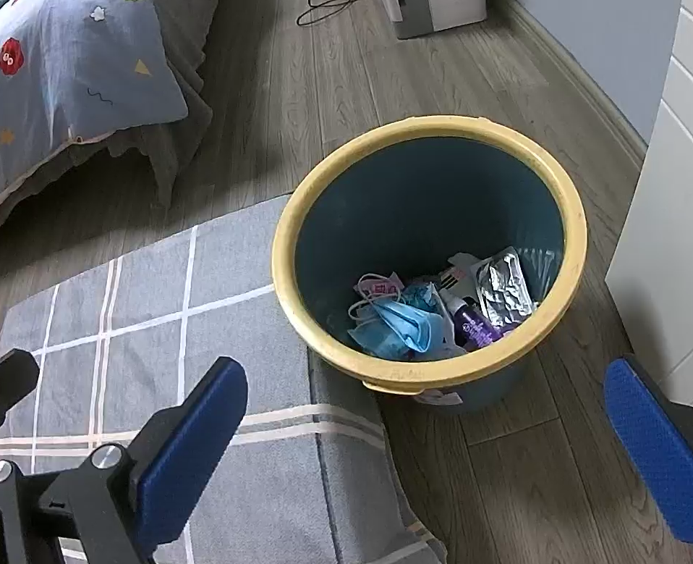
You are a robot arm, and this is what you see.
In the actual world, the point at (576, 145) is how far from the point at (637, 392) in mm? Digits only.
711

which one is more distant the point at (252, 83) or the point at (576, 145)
point at (252, 83)

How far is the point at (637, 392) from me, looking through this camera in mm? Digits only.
82

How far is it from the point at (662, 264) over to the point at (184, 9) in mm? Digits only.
1181

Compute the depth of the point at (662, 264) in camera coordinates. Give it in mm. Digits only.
348

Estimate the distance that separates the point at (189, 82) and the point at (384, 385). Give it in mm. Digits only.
883

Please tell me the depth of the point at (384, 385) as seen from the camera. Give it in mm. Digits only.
301

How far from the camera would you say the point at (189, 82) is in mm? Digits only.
902

